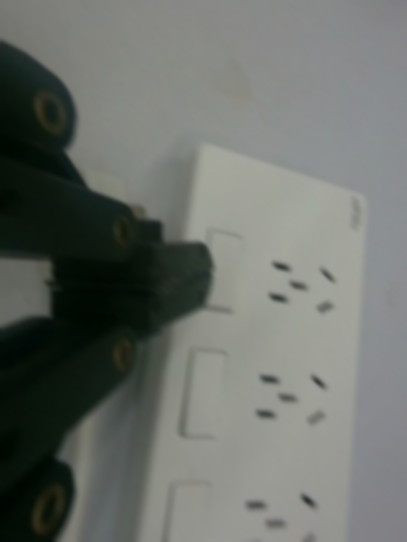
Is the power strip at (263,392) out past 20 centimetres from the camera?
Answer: No
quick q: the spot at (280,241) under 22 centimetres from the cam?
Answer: Yes
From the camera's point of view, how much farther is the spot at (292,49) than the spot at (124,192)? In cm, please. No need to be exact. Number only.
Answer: 4
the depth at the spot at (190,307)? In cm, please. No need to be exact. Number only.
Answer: 9
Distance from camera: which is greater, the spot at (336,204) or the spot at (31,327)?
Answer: spot at (336,204)
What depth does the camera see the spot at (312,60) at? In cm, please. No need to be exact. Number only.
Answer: 20
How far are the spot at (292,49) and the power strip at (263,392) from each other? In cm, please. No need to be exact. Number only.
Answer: 17
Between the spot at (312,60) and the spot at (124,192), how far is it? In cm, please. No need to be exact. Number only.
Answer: 13
